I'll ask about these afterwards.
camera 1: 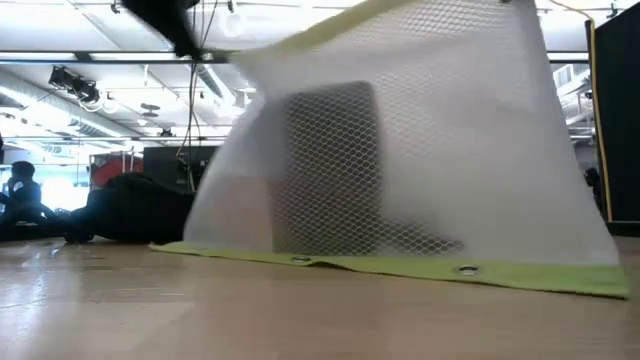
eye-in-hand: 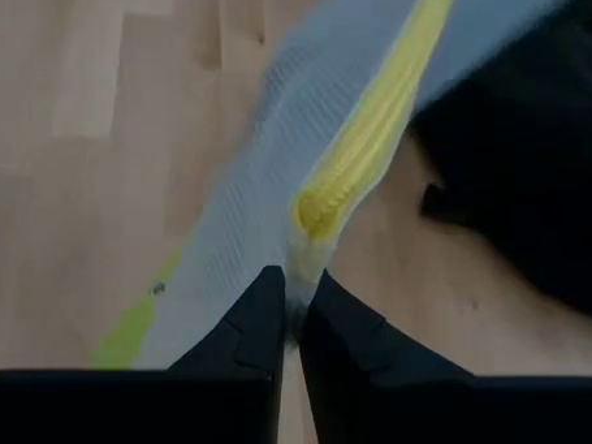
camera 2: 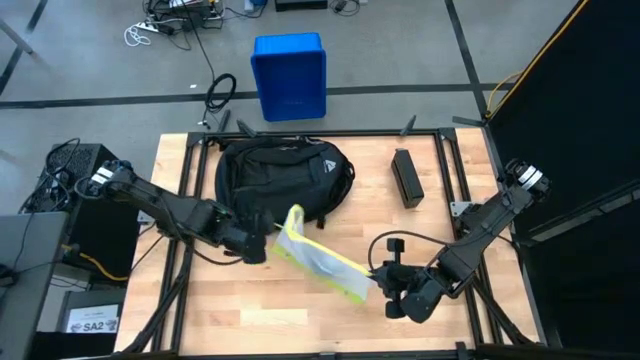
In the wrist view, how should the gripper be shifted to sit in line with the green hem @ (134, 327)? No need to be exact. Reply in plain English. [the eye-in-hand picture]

77 mm to the left and 97 mm down should do it.

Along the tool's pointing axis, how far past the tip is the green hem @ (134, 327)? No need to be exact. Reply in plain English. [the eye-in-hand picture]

About 115 mm.

